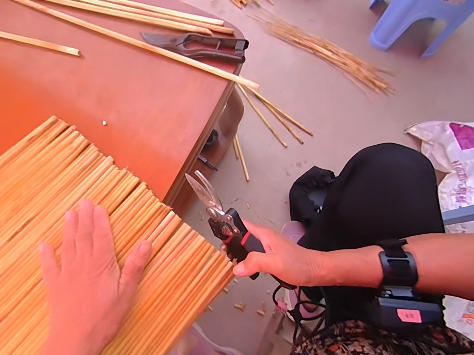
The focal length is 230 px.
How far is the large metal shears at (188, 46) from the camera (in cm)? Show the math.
Edges: (141, 36), (247, 48)
True size across the view ≈ 18.8 cm
Size in the image = √((247 - 141)² + (48 - 36)²) = 107 px
Distance = focal length · true size / size in the image = 230 · 18.8 / 107 = 40.4 cm
